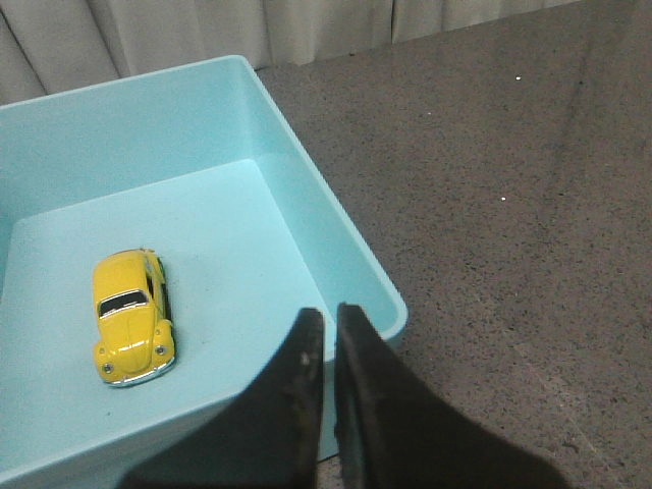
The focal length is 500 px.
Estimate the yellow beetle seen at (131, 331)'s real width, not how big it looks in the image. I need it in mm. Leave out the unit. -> 47
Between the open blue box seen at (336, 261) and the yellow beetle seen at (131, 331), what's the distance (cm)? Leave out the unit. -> 13.2
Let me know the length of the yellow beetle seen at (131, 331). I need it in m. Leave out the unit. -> 0.089
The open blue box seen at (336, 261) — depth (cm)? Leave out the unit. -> 28.9
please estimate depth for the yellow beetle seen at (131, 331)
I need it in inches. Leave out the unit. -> 12.0
